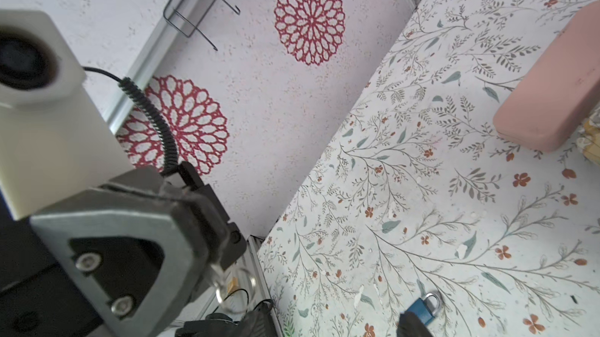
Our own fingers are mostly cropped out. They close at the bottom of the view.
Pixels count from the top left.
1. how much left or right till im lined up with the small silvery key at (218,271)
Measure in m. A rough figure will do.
Left: 0.04 meters.
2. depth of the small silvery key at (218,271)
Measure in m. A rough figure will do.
~0.09 meters.
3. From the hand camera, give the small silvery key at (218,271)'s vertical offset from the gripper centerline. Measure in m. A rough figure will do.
Up: 0.02 meters.
